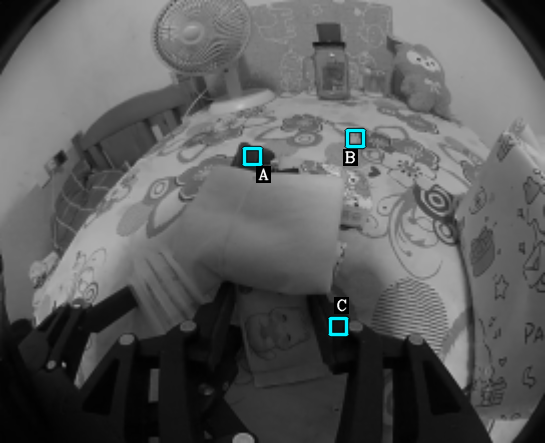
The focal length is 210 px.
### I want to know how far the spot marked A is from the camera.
15.4cm

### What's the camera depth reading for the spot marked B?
24.5cm

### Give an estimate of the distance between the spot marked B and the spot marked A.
17.1cm

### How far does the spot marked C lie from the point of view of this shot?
7.8cm

